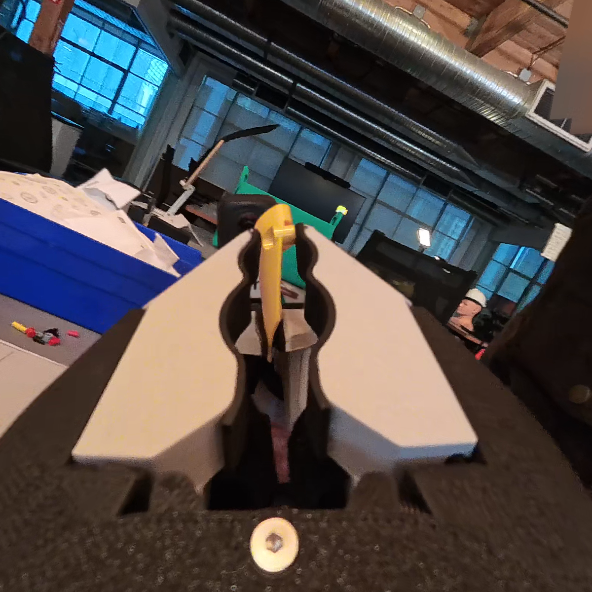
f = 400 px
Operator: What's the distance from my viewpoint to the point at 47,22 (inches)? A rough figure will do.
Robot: roughly 136 inches
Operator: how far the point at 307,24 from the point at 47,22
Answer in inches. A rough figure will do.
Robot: roughly 110 inches
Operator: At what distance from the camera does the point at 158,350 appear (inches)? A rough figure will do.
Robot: roughly 3 inches
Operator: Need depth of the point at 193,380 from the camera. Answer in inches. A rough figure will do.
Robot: roughly 3 inches
